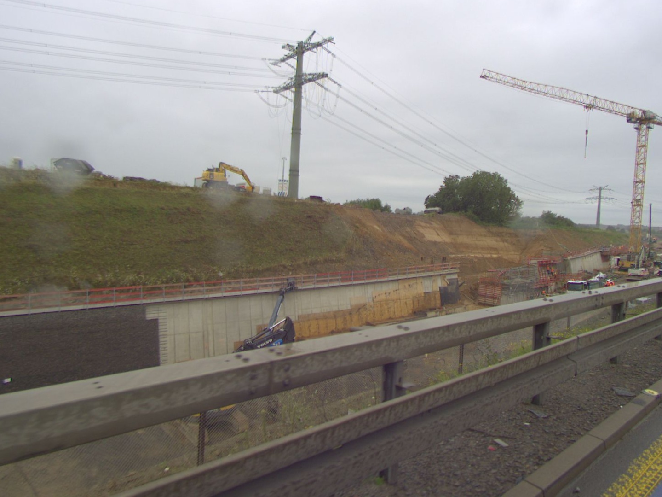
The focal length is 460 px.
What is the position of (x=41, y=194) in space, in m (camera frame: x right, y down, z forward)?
(-28.21, -5.05, 44.07)

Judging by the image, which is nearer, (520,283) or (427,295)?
(427,295)

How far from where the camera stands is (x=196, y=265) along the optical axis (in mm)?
45025

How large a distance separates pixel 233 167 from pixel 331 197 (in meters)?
15.4

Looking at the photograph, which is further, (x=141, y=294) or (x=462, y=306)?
(x=462, y=306)

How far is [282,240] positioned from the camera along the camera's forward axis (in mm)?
55456

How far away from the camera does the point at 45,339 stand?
32371mm

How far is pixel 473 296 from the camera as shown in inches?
3082

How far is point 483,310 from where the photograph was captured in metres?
60.7

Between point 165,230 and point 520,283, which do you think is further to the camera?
point 520,283

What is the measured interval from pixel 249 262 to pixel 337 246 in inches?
565

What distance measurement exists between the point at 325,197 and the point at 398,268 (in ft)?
54.0

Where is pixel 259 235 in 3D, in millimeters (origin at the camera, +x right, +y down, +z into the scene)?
(-8431, -1503, 54148)

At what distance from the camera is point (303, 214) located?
6314 centimetres

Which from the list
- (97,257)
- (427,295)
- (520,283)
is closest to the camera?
(97,257)

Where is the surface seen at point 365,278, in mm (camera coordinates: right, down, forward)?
(4006, 3363, 53167)

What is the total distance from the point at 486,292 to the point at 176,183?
5037 centimetres

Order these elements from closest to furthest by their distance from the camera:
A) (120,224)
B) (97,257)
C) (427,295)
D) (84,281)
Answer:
(84,281), (97,257), (120,224), (427,295)

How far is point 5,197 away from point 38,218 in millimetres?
3956

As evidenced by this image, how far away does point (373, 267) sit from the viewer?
193 feet

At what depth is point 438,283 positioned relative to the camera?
63.4m

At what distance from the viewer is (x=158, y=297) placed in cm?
3752

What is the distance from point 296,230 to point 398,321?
16931 millimetres
